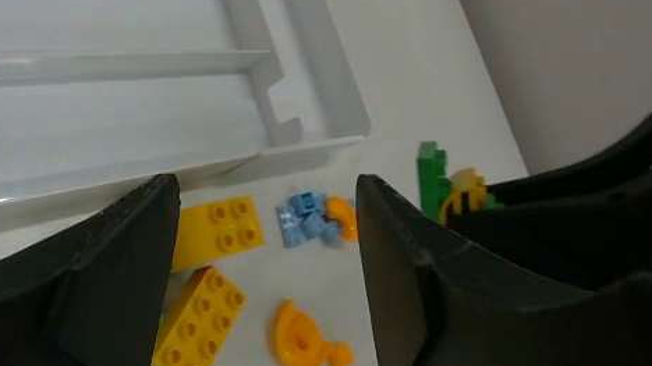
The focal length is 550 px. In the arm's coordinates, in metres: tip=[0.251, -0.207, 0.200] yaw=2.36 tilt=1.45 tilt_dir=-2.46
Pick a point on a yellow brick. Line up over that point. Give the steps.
Yellow brick: pixel (201, 319)
Going straight down, the gripper lands at: (41, 304)
Gap right in the image ≈ 0.076 m
Gap up in the image ≈ -0.003 m
Image right, in the arm's axes = (cos(yaw), sin(yaw)) = (cos(2.36), sin(2.36)) = (-0.710, 0.704)
Image up, in the arm's axes = (-sin(yaw), cos(yaw)) = (-0.704, -0.710)
Move = gap right × image right + gap up × image up = 0.076 × (-0.710, 0.704) + (-0.003) × (-0.704, -0.710) = (-0.052, 0.056) m
Goal = tip + move = (0.251, -0.207) + (-0.052, 0.056) = (0.199, -0.151) m
Distance to move = √((-0.052)² + 0.056²) = 0.076 m
Lined up to begin with (within 0.02 m)? 0.076 ≥ 0.02, so no
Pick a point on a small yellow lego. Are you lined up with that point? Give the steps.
Small yellow lego: pixel (223, 228)
Going straight down, the gripper lands at: (41, 304)
Gap right in the image ≈ 0.075 m
Gap up in the image ≈ 0.044 m
Image right, in the arm's axes = (cos(yaw), sin(yaw)) = (cos(2.36), sin(2.36)) = (-0.710, 0.704)
Image up, in the arm's axes = (-sin(yaw), cos(yaw)) = (-0.704, -0.710)
Move = gap right × image right + gap up × image up = 0.075 × (-0.710, 0.704) + 0.044 × (-0.704, -0.710) = (-0.084, 0.022) m
Goal = tip + move = (0.251, -0.207) + (-0.084, 0.022) = (0.167, -0.185) m
Distance to move = √((-0.084)² + 0.022²) = 0.087 m
Lined up (within 0.02 m)? 0.087 ≥ 0.02, so no
